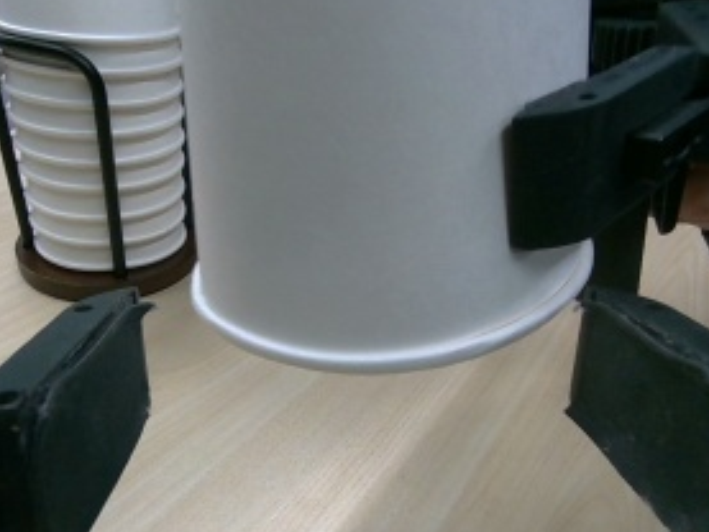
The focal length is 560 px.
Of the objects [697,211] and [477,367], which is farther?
[477,367]

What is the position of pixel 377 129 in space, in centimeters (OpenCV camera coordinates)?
(0.3, -2.0, 8.4)

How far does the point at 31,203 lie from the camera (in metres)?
0.268

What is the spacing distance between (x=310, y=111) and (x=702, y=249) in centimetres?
42.4

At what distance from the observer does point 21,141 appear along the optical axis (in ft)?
0.832

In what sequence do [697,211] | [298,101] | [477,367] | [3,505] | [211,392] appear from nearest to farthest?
[3,505] < [298,101] < [697,211] < [211,392] < [477,367]

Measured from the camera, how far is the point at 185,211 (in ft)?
1.043

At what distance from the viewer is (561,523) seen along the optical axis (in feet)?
0.691

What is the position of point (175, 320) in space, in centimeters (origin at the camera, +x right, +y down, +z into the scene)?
(-9.2, 2.8, 28.0)

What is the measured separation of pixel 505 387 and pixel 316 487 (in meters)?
0.109

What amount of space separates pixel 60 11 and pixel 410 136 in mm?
207

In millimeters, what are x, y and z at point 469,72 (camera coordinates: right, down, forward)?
(17, -28, 82)

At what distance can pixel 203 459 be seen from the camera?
0.698 ft

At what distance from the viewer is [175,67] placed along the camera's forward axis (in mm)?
261

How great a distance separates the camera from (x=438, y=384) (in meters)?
0.266

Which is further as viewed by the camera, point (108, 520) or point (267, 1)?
point (108, 520)

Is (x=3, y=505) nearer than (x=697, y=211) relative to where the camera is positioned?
Yes

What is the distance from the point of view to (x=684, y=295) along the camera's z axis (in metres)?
0.362

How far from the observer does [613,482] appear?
0.758 ft

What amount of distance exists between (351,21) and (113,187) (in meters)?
0.209

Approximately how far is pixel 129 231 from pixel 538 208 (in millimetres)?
240

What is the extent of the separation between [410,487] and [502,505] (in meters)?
0.035

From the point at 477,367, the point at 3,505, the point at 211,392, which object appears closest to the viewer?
the point at 3,505
